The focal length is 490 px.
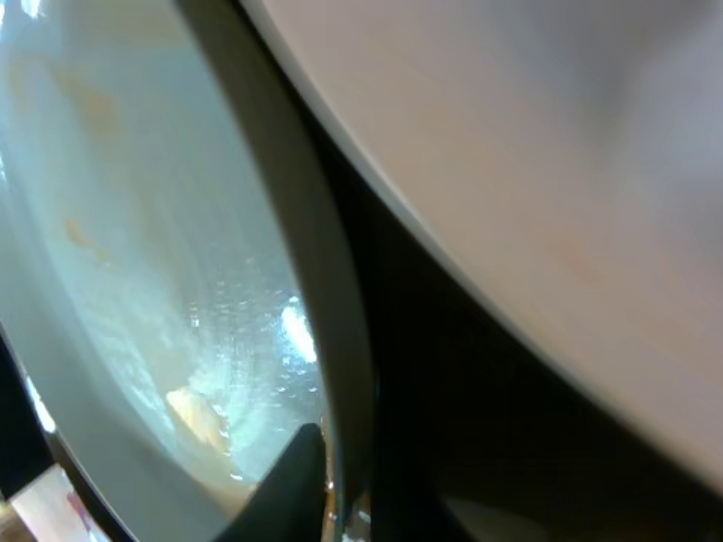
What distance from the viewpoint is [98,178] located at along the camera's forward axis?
5.18 inches

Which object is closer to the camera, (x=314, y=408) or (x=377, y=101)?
(x=377, y=101)

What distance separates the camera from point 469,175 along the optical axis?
66mm

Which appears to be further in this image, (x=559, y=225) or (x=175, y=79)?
(x=175, y=79)

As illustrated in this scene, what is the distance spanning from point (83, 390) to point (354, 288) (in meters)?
0.145

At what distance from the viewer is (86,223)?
0.145 metres

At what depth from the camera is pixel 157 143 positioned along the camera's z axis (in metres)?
0.108

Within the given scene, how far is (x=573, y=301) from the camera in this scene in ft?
0.204

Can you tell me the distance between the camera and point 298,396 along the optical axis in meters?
0.105

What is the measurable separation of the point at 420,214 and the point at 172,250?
2.87 inches

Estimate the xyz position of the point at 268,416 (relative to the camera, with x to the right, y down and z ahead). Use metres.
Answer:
(-0.022, 0.034, 0.115)

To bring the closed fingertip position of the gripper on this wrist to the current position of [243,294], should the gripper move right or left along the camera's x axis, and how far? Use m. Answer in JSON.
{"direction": "left", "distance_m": 0.023}

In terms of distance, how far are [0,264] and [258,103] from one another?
154mm

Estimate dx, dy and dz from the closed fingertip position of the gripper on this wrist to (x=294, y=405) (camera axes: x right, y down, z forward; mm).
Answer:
(-12, -5, 12)

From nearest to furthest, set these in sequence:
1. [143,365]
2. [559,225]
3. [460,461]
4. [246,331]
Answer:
[559,225], [460,461], [246,331], [143,365]

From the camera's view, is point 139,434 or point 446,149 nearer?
point 446,149

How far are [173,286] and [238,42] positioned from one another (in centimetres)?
6.8

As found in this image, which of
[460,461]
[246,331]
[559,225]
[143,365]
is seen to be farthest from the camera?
[143,365]

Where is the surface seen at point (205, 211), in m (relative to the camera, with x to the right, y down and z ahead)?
(-0.034, -0.013, 0.105)

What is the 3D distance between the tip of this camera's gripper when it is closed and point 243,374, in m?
0.035

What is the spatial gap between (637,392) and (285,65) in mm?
69

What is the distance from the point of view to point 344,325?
0.265ft

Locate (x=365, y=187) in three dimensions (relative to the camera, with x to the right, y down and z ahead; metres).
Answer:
(0.001, -0.013, 0.077)

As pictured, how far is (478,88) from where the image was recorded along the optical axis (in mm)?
61

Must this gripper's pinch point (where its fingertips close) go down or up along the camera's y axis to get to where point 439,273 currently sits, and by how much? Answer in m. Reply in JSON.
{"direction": "up", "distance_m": 0.034}

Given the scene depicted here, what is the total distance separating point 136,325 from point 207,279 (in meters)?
0.049

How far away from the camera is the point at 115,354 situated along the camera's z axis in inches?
6.39
